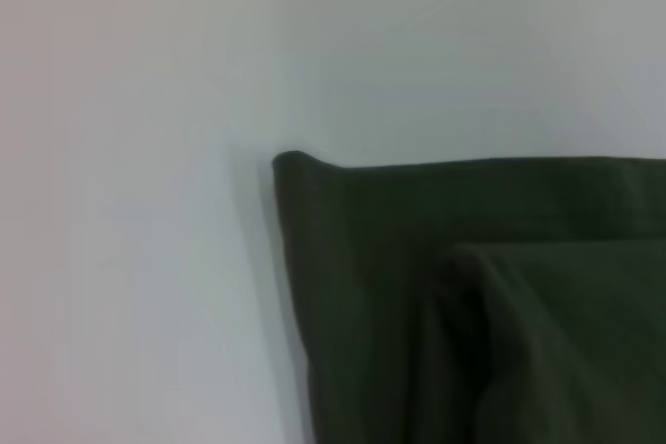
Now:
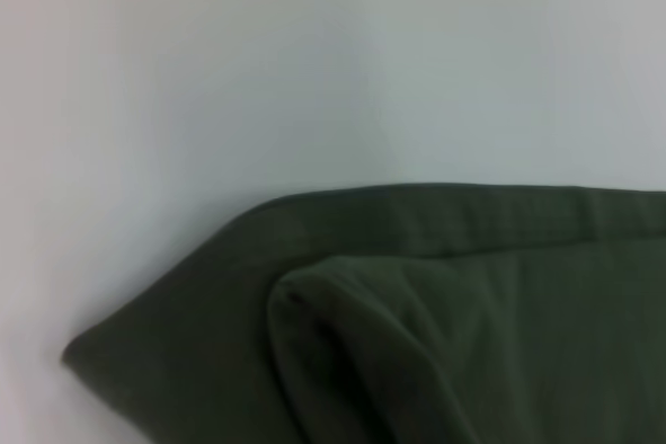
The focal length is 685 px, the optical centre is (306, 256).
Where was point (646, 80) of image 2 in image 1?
out of view
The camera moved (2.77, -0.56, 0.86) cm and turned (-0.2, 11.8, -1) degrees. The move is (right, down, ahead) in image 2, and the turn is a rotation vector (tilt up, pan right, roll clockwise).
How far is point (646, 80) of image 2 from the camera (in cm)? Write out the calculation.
In image 1: out of view, so can't triangulate
Depth by eye ≈ 41.7 cm
